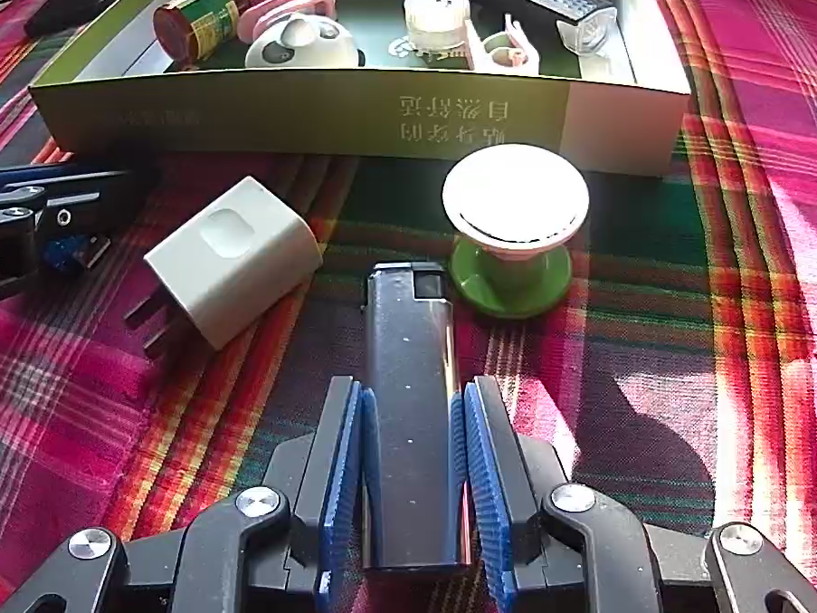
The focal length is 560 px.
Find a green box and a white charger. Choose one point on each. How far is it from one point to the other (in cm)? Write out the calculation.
Green box: at (609, 110), depth ≈ 15.2 cm
White charger: at (247, 248), depth ≈ 13.8 cm
Offset in the image plane ≈ 10.8 cm
Depth offset = 15.2 - 13.8 = 1.4 cm
Total distance = √(offset in the image plane² + depth offset²) = √(10.8² + 1.4²) = 10.9 cm
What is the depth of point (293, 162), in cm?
18.7
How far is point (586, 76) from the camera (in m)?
0.204
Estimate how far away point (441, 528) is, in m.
0.094
